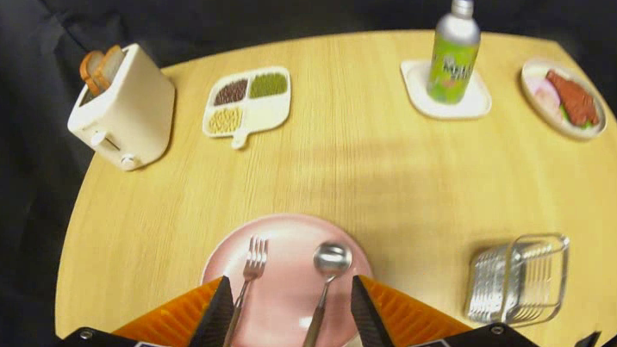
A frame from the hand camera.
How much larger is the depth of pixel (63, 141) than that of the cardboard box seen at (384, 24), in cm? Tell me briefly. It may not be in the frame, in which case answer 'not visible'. not visible
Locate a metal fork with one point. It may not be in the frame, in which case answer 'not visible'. (246, 287)
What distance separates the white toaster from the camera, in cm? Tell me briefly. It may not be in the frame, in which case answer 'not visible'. From the viewpoint of this photo, the white toaster is 35.0 centimeters away.
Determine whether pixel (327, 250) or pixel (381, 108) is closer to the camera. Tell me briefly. Measured from the camera, the closer of pixel (327, 250) and pixel (381, 108) is pixel (327, 250).
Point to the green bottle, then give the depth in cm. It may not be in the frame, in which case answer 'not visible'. (453, 54), 29.7 centimeters
